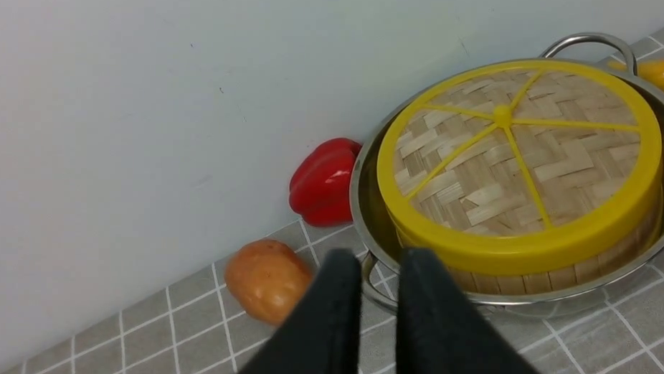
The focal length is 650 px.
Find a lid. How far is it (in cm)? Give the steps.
Location: (520, 155)
Opposite edges: (378, 170), (659, 163)
Span in the image = sqrt((659 - 378)**2 + (170 - 163)**2) = 281 px
Actual span ~ 20.9 cm
Depth = focal length * actual span / span in the image = 650 * 20.9 / 281 = 48.3 cm
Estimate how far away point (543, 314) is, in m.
0.461
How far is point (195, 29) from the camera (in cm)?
51.5
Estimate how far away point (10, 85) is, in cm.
48.0
